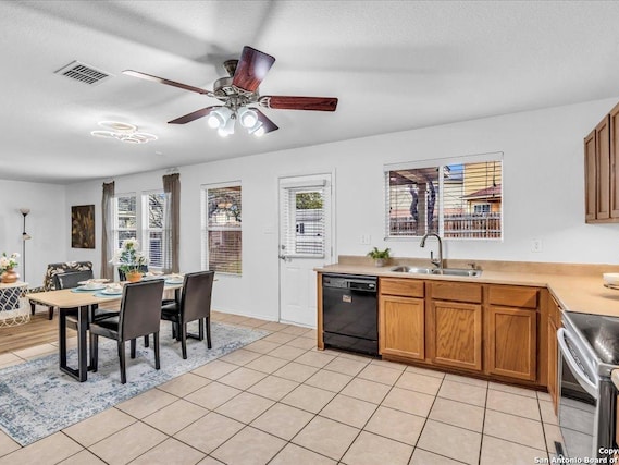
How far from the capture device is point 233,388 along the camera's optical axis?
287cm

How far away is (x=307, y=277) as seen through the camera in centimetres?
462

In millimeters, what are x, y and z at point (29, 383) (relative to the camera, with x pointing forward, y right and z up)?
(2963, -2322, -1257)

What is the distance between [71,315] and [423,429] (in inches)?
125

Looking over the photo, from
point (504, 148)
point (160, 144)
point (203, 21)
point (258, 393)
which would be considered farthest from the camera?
point (160, 144)

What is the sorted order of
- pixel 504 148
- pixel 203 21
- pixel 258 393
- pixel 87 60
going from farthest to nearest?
1. pixel 504 148
2. pixel 258 393
3. pixel 87 60
4. pixel 203 21

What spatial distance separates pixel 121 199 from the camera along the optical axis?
687 centimetres

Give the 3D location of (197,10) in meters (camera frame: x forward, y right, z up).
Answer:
(1.70, -0.54, 1.06)

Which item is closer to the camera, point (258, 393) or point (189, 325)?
point (258, 393)

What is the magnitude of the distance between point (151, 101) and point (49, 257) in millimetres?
6935

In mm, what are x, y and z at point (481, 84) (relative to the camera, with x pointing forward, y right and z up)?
(2609, 1271, 1092)

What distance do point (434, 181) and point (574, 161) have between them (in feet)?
3.91

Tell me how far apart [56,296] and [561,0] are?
4.00 meters

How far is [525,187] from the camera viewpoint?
3.25 m

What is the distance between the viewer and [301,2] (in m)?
1.66

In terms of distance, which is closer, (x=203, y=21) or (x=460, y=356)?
(x=203, y=21)

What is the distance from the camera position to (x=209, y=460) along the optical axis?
1.99 meters

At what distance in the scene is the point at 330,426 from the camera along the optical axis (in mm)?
2317

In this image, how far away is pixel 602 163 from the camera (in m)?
2.53

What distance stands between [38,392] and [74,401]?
405mm

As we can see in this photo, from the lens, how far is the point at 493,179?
3.44 m

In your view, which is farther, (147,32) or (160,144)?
(160,144)

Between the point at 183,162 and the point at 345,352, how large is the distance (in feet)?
12.5
